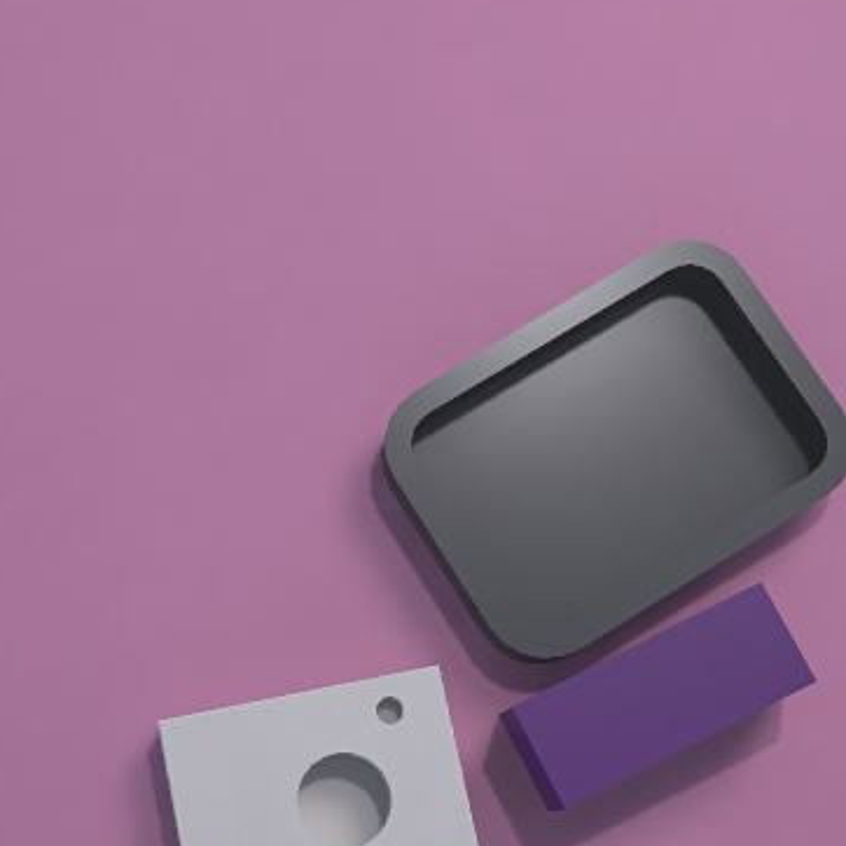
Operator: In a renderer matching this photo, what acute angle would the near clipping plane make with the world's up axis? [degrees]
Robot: 75
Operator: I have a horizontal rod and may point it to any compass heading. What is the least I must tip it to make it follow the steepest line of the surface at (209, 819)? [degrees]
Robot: 0
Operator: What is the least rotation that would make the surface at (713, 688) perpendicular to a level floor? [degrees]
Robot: 90
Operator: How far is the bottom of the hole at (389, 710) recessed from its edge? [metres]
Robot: 0.006
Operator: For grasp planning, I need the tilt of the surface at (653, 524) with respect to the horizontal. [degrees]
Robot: 0
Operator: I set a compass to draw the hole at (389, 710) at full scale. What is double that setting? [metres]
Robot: 0.008
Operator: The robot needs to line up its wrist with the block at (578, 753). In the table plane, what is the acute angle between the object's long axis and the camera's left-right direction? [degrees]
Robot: 27
